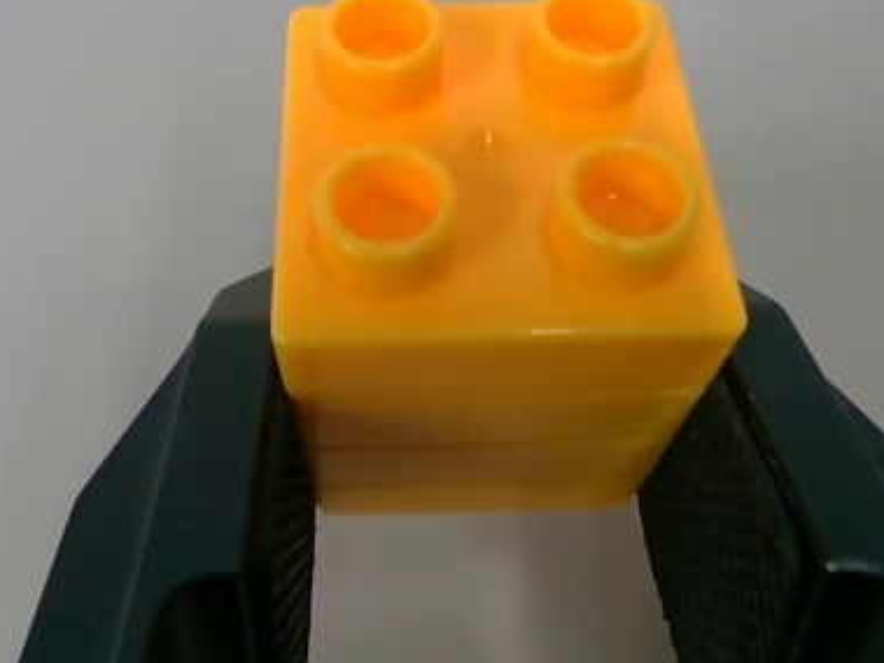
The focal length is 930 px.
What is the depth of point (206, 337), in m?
0.073
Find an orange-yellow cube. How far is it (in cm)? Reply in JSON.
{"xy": [504, 269], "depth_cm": 6.5}
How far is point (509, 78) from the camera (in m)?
0.075
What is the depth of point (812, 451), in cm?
6.2
